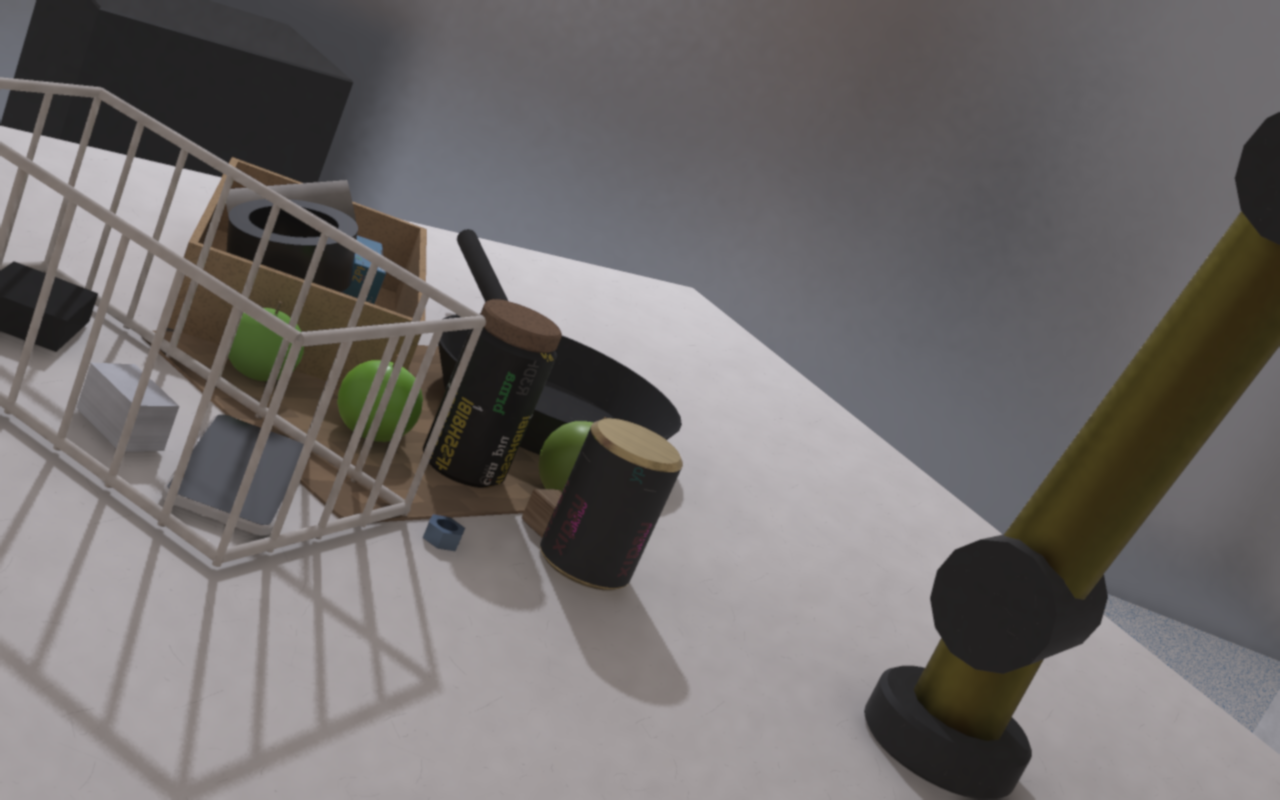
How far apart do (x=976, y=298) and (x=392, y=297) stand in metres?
2.689

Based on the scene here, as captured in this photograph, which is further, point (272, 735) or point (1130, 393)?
point (1130, 393)

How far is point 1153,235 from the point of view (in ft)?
13.149

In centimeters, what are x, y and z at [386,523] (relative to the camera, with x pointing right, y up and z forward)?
(-18.1, -8.8, 114.8)

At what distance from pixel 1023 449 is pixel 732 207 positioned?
1.005 m

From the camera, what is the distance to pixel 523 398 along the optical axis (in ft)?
4.061

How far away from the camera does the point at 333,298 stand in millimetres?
1315

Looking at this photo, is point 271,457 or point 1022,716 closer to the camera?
point 271,457

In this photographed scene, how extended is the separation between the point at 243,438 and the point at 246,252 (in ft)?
0.790

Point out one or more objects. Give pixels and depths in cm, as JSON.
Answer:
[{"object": "block", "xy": [115, 401], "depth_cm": 108.1}, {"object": "jar", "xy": [495, 395], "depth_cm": 122.9}]

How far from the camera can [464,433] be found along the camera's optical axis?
1240 millimetres

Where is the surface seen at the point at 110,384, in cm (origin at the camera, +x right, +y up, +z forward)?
(-35.8, 1.0, 108.5)

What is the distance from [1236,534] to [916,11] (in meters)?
1.649

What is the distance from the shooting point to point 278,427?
120.8cm

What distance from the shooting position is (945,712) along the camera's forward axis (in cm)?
113.2

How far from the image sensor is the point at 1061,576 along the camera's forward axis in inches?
42.82

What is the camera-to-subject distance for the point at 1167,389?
1.038 meters

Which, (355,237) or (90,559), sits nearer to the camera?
(90,559)
